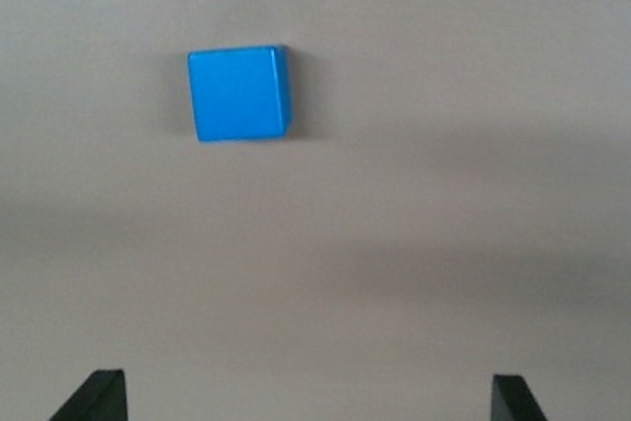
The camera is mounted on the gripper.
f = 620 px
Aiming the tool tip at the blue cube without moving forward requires 2in to the left and 3in up.
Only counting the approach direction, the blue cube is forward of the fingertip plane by 7in.
